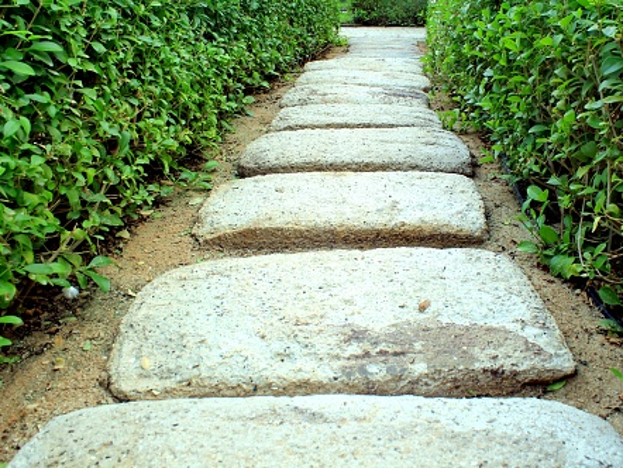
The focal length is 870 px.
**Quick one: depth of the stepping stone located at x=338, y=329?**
1.198 meters.

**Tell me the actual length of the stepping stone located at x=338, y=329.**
0.600 meters.

